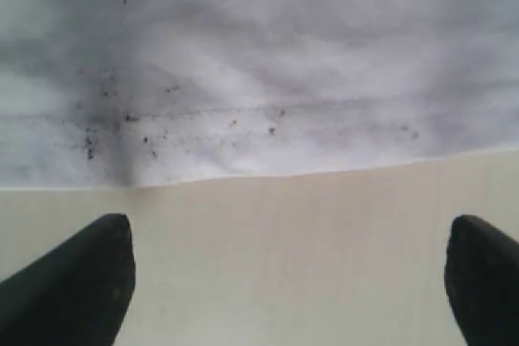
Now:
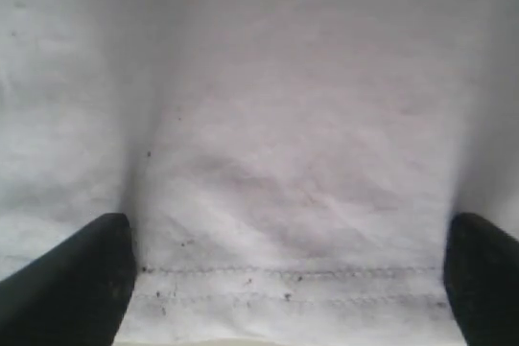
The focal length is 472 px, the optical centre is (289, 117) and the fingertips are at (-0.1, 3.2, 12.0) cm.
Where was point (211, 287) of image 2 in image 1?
[199, 129]
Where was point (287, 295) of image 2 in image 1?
[271, 129]
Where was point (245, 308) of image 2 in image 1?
[230, 148]
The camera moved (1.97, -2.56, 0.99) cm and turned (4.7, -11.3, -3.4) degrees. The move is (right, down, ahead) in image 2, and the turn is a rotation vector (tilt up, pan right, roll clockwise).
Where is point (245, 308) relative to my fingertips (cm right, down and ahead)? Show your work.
In image 1: (230, 148)
Lens distortion: small
Corrected for the turn = (230, 148) rotated by (-4.7, 11.3, 3.4) degrees = (320, 186)
Disparity in y = 186 - 308 = -122 px
Pixels from centre = 186 - 117 = 69 px
Depth = (focal length × move down - pixels from centre × move ahead) / disparity = (472 × (-2.56) - 69 × 0.99) / (-122) = (-1208.32 - 68.31) / (-122) = -1276.63 / (-122) = 10.5 cm
Right of the camera = (x - centre x) × depth / focal length = (245 - 289) × 10.5 / 472 = -1.0 cm
Down from the camera = (y - centre y) × depth / focal length = (308 - 117) × 10.5 / 472 = 4.2 cm
Offset = (right, down, depth) - fingertips = (-1.0, 4.2, 10.5) - (-0.1, 3.2, 12.0) = (-0.9, 1.0, -1.5) cm
If I closed now, would that point be between the fingertips? yes
